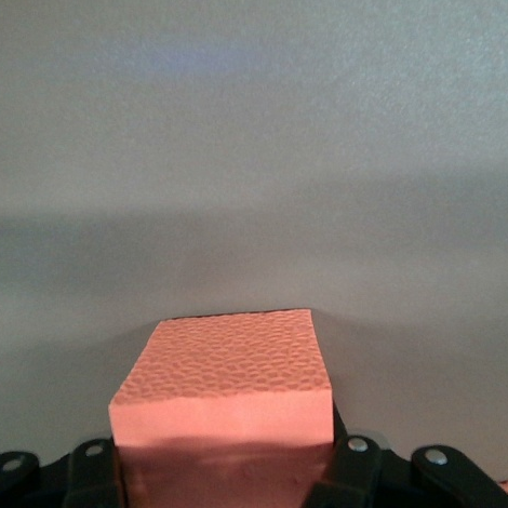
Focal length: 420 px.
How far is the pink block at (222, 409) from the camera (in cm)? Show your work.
True span ≈ 5.7 cm
Edge pixels: (109, 409), (331, 409)
Span in the image = 331 - 109 = 222 px
Depth = focal length * true span / span in the image = 420 * 5.7 / 222 = 10.8 cm
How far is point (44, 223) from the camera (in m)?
0.161
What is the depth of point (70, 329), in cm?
17.1
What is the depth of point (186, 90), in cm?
14.8
